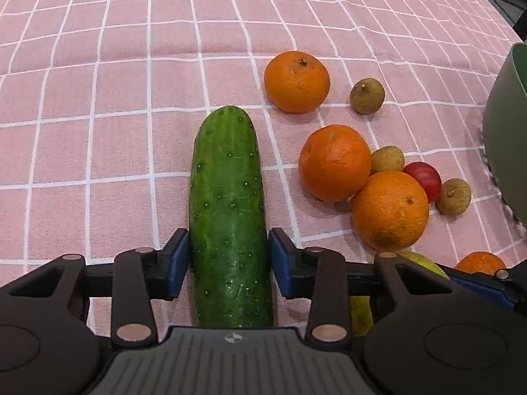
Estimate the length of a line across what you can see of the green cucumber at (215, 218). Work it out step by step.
True span ~ 3.5 cm
Opposite edges: (189, 221), (265, 215)
Span in pixels = sqrt((265 - 189)**2 + (221 - 215)**2) = 76 px
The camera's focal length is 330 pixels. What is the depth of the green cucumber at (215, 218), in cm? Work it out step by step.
Distance from the camera = focal length * true span / span in pixels = 330 * 3.5 / 76 = 15.2 cm
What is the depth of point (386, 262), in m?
0.090
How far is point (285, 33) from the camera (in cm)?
28.0
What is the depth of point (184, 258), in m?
0.128
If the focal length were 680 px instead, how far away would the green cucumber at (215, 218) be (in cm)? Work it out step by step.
Distance from the camera = focal length * true span / span in pixels = 680 * 3.5 / 76 = 31.3 cm
